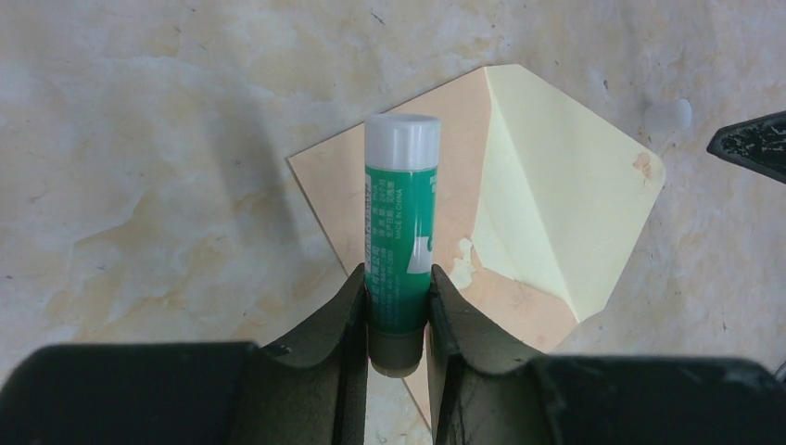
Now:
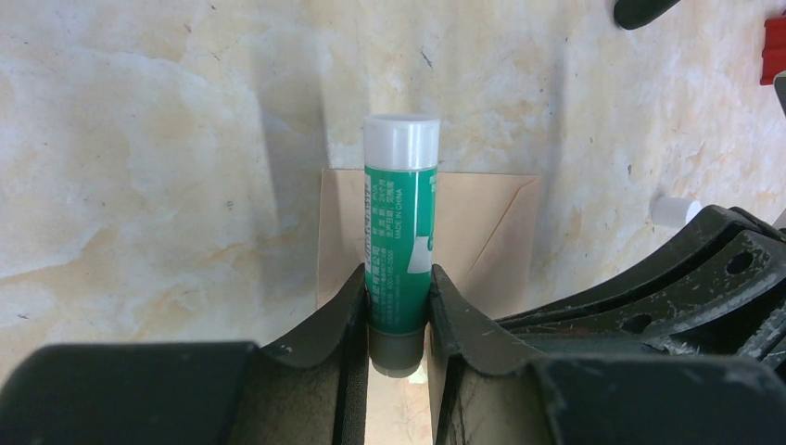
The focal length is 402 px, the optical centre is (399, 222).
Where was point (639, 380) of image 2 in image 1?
on the gripper
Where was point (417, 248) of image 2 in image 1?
moved
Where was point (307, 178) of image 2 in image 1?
[296, 133]
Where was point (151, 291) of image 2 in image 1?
[190, 240]
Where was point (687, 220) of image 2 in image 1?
[676, 119]
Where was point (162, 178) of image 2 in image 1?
[181, 148]
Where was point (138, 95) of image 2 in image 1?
[151, 86]
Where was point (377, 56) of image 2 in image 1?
[334, 23]
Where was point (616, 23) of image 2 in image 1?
out of view
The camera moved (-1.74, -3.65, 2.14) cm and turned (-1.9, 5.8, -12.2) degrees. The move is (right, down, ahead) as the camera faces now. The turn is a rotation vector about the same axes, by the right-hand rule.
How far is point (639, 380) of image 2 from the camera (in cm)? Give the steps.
Same point in image 1: it moves with the camera, so can't triangulate
Depth by eye: about 3.3 cm
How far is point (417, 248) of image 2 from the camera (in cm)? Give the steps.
Same point in image 1: it moved, so can't triangulate
Depth by eye: about 10.6 cm
